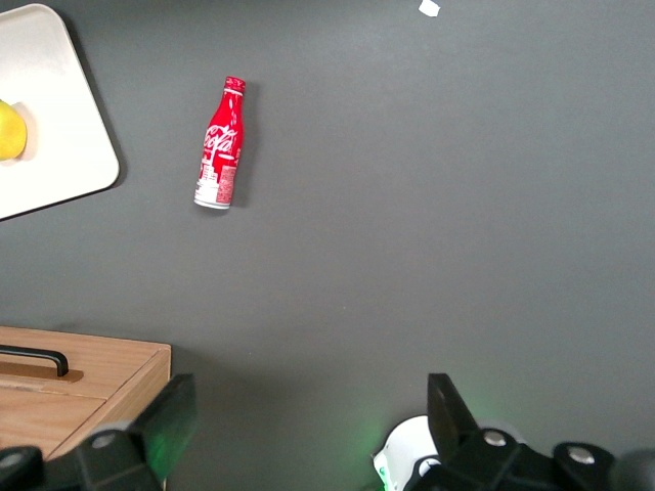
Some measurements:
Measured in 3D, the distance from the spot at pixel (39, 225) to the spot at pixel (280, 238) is 37 centimetres.
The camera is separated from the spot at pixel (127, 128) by 57 centimetres.
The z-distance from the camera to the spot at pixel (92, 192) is 59 centimetres.
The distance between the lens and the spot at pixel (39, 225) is 60 centimetres.
